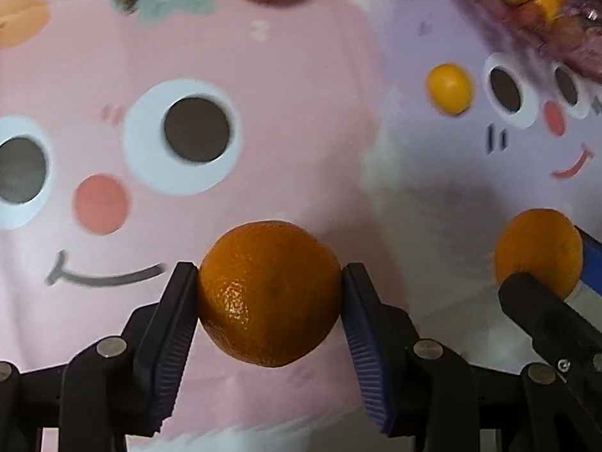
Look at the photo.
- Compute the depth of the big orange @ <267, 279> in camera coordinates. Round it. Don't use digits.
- ten centimetres
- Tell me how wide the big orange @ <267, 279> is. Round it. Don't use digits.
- four centimetres
